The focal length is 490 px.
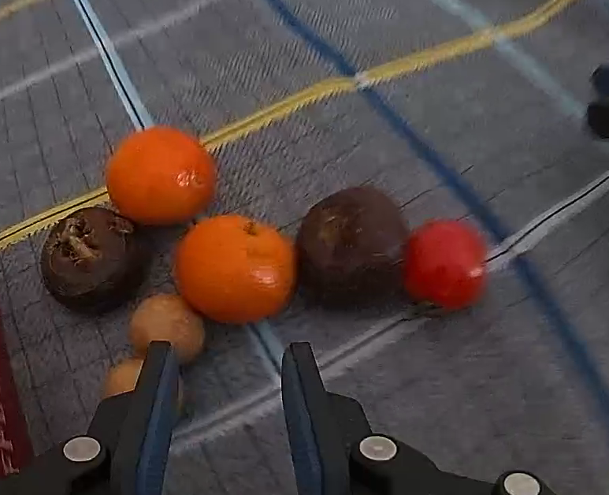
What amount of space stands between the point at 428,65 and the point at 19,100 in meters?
0.226

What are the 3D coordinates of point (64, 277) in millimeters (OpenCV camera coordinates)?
(-82, 11, 152)

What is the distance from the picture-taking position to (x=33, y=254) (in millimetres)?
180

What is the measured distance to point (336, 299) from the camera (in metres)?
0.162

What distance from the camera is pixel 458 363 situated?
16.2cm

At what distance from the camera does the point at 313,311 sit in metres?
0.172

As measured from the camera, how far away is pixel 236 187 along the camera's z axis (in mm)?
198

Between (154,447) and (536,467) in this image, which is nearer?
(154,447)

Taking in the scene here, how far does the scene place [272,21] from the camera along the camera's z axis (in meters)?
0.257

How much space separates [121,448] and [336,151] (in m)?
0.160

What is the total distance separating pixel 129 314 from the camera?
169 millimetres

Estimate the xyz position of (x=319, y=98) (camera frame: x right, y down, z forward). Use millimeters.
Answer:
(8, -71, 224)

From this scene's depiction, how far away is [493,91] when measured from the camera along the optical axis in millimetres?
231

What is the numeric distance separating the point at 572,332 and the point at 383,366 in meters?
0.078

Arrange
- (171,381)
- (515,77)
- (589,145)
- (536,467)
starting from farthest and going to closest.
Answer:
(515,77) → (589,145) → (536,467) → (171,381)

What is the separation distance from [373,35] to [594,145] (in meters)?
0.134

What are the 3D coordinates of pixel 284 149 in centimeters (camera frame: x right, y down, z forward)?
(-0.8, -4.2, 20.8)

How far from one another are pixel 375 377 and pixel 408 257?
0.042 m

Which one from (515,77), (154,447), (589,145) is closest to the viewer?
(154,447)

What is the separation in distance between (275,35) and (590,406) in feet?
0.771

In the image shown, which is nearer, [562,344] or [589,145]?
[562,344]

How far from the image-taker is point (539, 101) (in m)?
0.230
